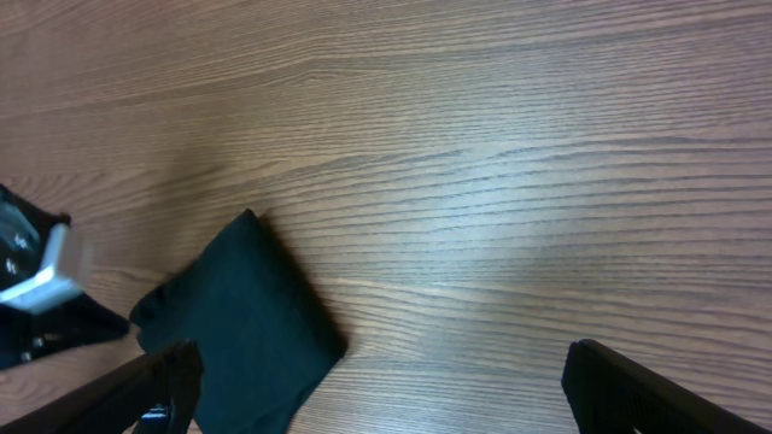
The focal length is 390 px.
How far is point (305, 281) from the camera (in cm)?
40.0
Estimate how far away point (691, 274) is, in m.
0.292
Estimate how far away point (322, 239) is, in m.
0.393
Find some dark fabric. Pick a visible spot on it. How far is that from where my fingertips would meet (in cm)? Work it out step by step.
Where the fingertips would meet: pixel (381, 359), depth ~ 9.5 cm
Dark fabric: pixel (239, 305), depth ~ 38.1 cm
Ahead = object depth - fingertip depth = 38.1 - 9.5 = 28.6 cm
Right of the fingertips ~ -13.9 cm
Down from the fingertips ~ 5.3 cm
Straight-line distance = sqrt(ahead**2 + right**2 + down**2) = sqrt(28.6**2 + (-13.9)**2 + 5.3**2) = 32.2 cm
